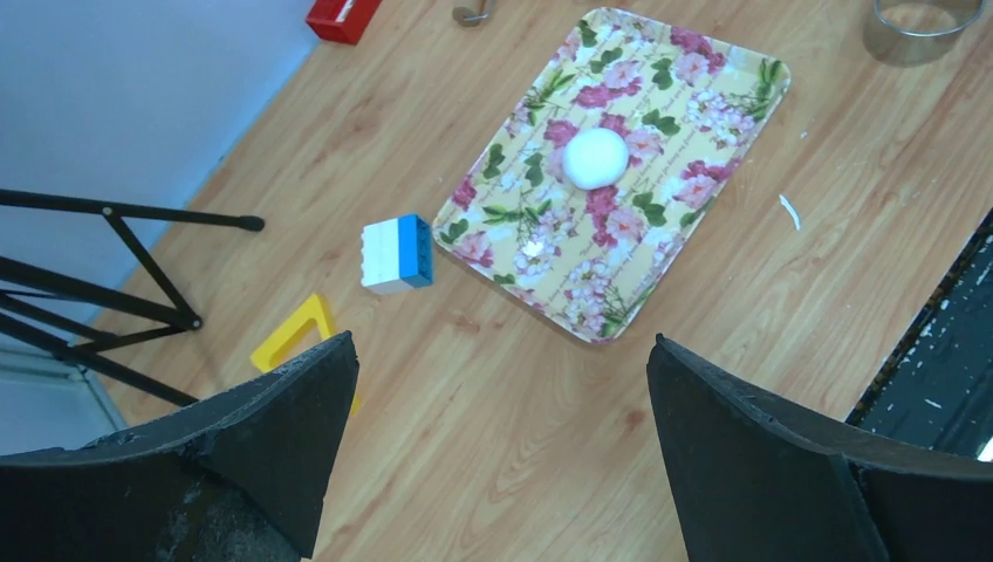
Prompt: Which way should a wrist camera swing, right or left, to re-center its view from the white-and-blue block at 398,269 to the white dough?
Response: Right

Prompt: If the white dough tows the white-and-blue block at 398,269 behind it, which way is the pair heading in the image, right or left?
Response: Right

